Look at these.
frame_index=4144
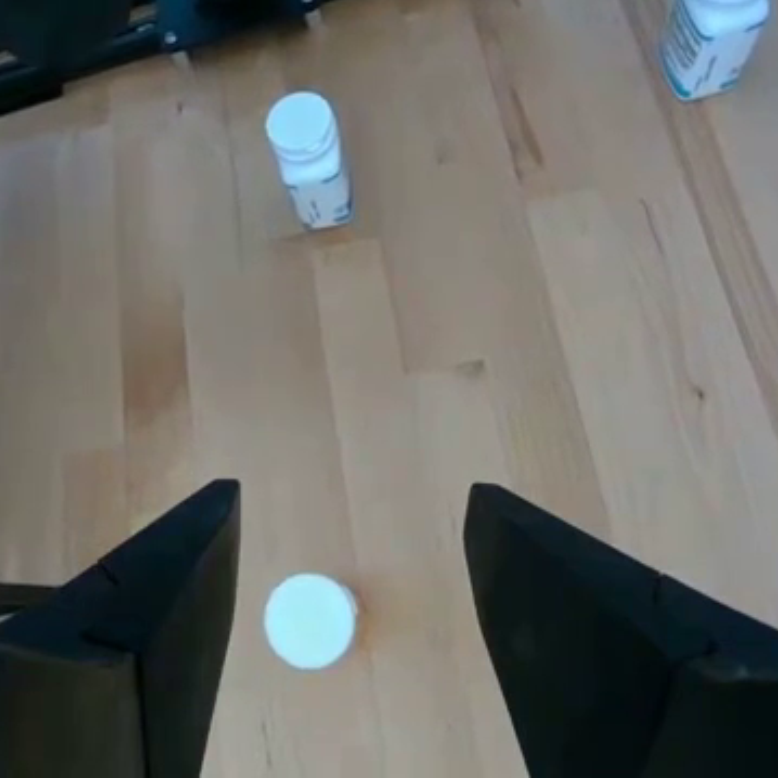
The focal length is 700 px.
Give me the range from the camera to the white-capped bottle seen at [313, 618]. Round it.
34 cm, roughly.

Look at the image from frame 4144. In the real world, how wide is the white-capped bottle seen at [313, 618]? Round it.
About 5 cm across.

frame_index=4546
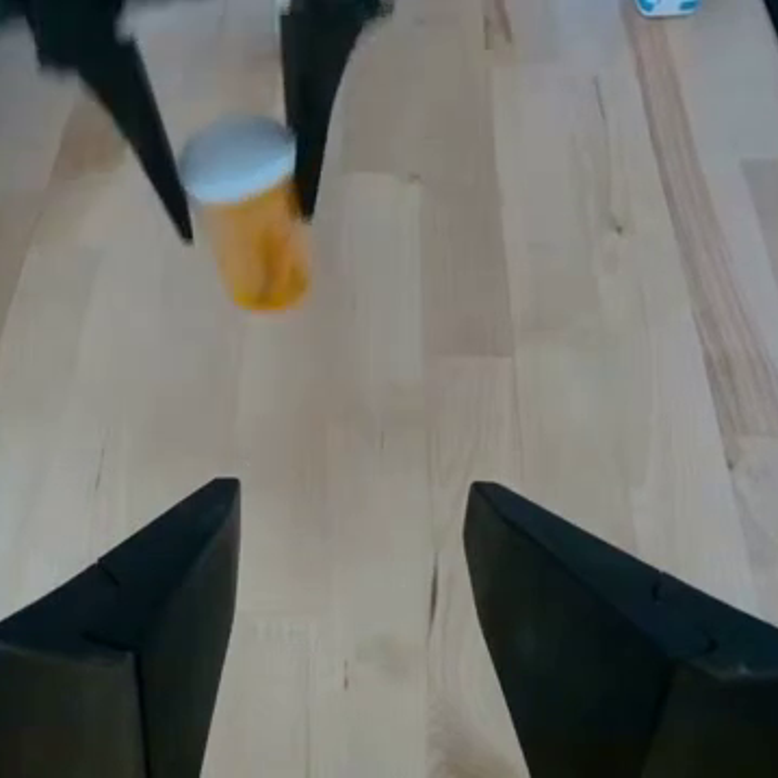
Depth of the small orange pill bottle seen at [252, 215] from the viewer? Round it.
Somewhere near 24 cm.

